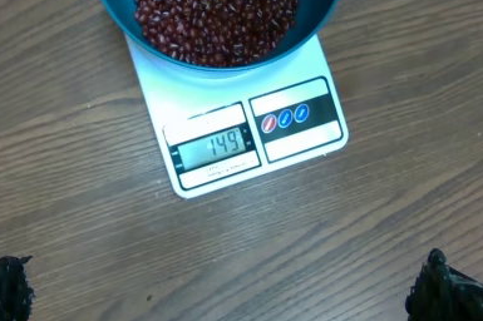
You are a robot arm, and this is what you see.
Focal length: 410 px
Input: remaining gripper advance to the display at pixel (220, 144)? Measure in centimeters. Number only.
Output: 22.7
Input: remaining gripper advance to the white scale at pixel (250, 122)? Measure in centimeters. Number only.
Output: 23.7
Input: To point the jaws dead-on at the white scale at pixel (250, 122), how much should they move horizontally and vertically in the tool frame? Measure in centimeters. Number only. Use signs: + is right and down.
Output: [+1.8, +6.4]
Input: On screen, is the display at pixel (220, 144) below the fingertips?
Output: no
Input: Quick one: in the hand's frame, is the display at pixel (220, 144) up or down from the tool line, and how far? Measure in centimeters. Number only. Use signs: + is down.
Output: +8.0
